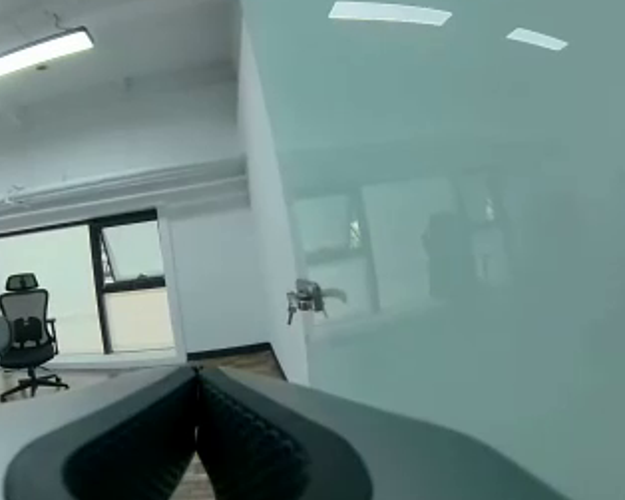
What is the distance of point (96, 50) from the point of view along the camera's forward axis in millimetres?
1938

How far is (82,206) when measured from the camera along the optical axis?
2.577 m

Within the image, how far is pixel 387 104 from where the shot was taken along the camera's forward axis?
1.197 feet

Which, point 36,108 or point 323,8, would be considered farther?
point 36,108

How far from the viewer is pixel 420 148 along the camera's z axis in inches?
13.10

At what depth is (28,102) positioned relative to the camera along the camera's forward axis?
82.87 inches

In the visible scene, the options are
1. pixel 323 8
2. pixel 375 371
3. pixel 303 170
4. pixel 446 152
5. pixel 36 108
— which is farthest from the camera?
pixel 36 108

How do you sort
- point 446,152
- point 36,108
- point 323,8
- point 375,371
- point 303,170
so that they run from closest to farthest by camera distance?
point 446,152
point 323,8
point 375,371
point 303,170
point 36,108

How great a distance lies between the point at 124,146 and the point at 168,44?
3.811 feet

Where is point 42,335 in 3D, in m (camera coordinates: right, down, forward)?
(-2.402, 0.904, 2.011)

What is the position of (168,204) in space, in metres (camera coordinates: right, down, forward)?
(-1.474, -0.472, 2.846)

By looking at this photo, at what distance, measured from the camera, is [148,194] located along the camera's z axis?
277.3 cm

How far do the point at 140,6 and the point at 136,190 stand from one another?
5.904 ft

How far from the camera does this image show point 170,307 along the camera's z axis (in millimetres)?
2853

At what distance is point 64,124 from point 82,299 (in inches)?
82.32

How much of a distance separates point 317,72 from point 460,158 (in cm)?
35.4

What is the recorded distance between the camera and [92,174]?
2.480m

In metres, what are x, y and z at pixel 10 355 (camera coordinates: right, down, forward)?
(-2.390, 1.007, 1.624)

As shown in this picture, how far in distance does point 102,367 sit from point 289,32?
3.455 metres

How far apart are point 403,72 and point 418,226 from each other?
6.83 inches

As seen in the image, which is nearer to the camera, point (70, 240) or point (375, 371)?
point (375, 371)

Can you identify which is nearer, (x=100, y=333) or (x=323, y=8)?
(x=323, y=8)

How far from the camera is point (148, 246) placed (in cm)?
298.6
